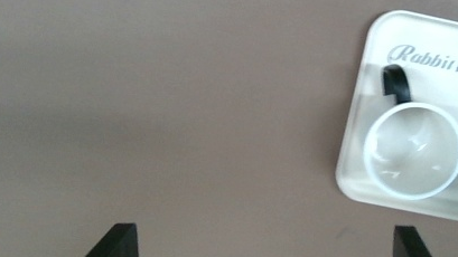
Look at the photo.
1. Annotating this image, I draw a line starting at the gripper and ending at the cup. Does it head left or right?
Right
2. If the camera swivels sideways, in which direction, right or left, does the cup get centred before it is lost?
Right
